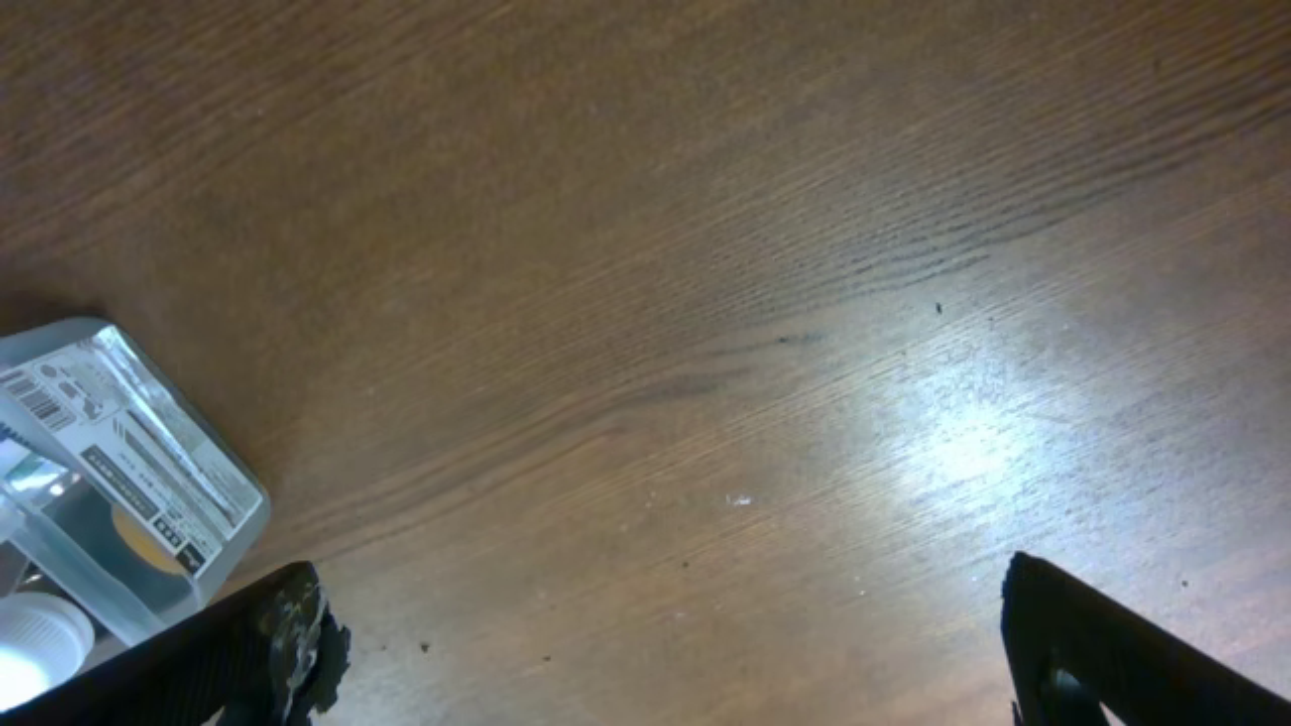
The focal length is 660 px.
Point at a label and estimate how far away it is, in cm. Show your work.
Pixel: (87, 390)
Edge pixels: (53, 353), (235, 536)
Size in pixels = √((235 - 53)² + (536 - 353)²) = 258 px
True size ≈ 9.1 cm
Distance from the camera = focal length · true size / size in pixels = 660 · 9.1 / 258 = 23.3 cm
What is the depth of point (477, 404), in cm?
28.7
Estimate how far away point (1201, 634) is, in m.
0.360
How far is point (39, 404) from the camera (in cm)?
21.0
